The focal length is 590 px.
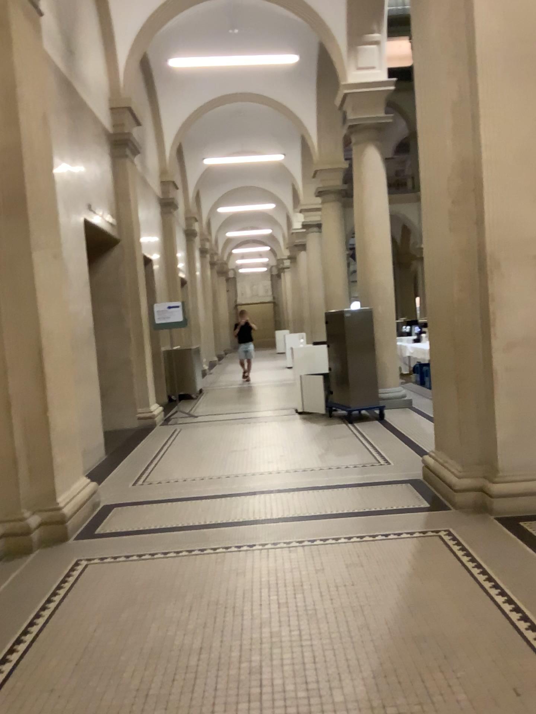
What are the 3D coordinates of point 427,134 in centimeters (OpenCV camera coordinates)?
(112, -157, 420)

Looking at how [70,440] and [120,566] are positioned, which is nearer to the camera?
[120,566]

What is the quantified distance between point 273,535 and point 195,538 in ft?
1.72

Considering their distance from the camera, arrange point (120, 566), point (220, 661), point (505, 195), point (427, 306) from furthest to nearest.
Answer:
point (427, 306)
point (505, 195)
point (120, 566)
point (220, 661)

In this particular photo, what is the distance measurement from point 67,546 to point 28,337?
146 centimetres

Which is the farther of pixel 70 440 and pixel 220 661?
pixel 70 440

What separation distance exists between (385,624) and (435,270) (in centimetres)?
257

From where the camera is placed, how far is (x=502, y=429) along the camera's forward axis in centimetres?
394

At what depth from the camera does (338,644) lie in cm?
254

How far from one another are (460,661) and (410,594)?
0.58 metres

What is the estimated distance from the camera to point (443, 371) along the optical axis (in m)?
4.44

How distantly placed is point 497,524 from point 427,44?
329 cm

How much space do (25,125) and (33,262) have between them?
0.98 meters

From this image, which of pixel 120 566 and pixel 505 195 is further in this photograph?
pixel 505 195

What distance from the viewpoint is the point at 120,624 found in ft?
9.34

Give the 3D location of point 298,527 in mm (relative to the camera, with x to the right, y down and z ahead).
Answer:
(199, 1159, 3967)

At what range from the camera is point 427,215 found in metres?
4.27

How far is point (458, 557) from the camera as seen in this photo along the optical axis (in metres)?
3.30

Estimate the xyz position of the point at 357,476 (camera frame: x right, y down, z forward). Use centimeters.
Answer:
(74, 102, 492)

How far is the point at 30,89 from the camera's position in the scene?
4.34 metres

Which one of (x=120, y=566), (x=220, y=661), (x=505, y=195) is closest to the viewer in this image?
(x=220, y=661)

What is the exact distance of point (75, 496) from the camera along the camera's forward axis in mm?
4484

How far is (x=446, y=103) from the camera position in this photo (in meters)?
4.07
